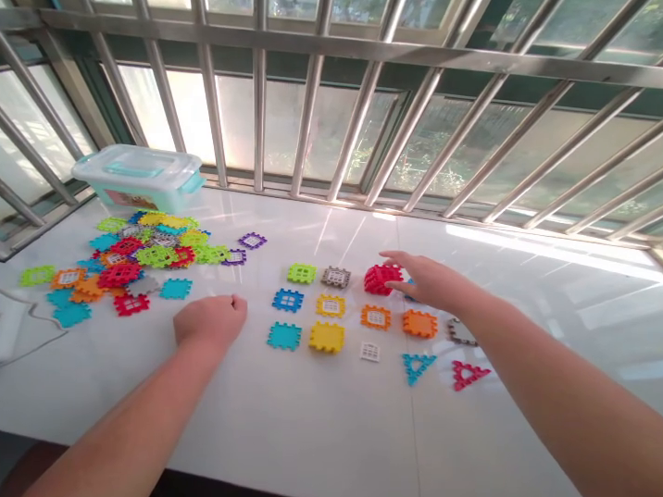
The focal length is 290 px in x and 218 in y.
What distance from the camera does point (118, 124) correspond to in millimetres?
640

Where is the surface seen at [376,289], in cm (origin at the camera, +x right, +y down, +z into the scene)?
(8.1, 10.1, 57.6)

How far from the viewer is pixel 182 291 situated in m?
0.50

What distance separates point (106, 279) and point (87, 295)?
4.6 cm

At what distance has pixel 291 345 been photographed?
0.47 metres

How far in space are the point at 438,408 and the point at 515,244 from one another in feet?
1.97

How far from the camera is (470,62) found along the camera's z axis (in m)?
0.45

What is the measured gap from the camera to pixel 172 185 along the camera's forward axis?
0.56 m

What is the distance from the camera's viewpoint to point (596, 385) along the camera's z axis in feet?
1.05

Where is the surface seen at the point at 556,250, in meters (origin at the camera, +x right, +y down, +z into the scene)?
(0.576, 0.001, 0.857)

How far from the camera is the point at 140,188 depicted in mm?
564

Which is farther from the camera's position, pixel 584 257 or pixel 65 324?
pixel 584 257

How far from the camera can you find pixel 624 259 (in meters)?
0.85

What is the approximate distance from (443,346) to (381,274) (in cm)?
18.1

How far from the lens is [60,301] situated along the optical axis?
0.44 m

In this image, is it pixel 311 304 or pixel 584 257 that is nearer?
pixel 311 304

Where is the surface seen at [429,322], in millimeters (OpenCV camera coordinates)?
(165, 168, 544)

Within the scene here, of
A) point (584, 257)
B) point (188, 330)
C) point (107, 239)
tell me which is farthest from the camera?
point (584, 257)

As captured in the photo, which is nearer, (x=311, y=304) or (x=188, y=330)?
(x=188, y=330)

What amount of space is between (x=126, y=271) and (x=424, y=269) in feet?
1.69

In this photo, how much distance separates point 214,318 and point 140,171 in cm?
44.7

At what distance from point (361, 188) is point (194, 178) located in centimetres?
43.9

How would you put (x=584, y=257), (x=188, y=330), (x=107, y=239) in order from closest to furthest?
(x=188, y=330), (x=107, y=239), (x=584, y=257)
